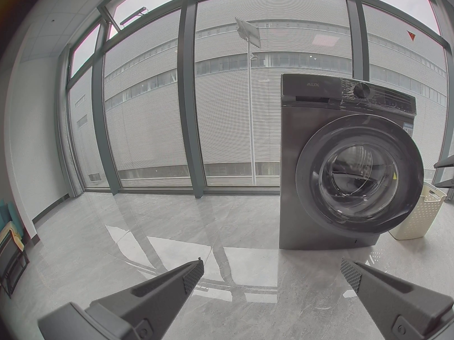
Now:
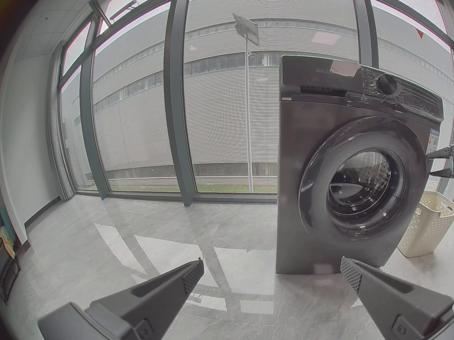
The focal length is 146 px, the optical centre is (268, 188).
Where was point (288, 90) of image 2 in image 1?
[286, 99]
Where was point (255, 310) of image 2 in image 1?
[262, 278]
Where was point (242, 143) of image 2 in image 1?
[248, 140]
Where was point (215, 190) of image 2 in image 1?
[223, 183]
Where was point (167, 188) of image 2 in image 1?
[179, 183]
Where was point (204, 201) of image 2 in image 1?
[214, 194]
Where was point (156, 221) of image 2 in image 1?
[169, 211]
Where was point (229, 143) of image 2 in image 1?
[236, 141]
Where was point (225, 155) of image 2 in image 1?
[232, 151]
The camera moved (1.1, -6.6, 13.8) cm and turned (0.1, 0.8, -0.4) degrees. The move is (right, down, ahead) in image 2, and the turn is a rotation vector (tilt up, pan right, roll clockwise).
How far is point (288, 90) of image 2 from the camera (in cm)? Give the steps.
Match in image 1: (286, 99)
Lens distortion: too large to triangulate
Estimated depth: about 31.3 cm
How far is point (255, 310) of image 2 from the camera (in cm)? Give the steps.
Match in image 1: (262, 278)
Lens distortion: too large to triangulate
Estimated depth: about 47.9 cm
